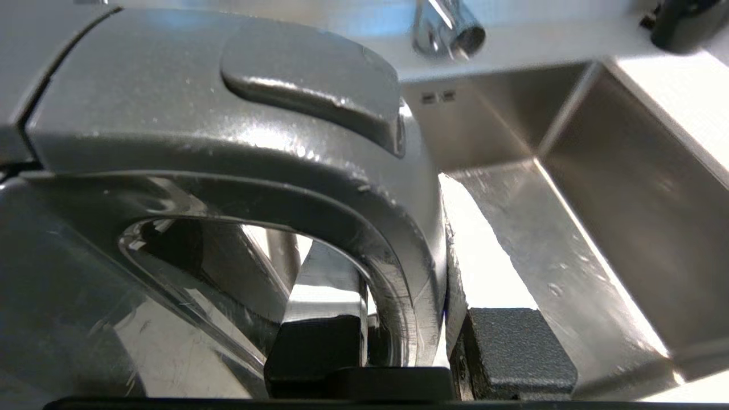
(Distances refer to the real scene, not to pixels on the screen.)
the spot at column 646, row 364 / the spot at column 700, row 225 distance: 0.21 m
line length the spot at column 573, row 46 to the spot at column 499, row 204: 0.26 m
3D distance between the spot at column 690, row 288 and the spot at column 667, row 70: 0.30 m
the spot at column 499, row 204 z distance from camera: 0.65 m
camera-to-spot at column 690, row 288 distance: 0.48 m
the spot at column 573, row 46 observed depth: 0.54 m
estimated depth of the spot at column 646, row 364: 0.51 m
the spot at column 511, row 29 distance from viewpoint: 0.54 m
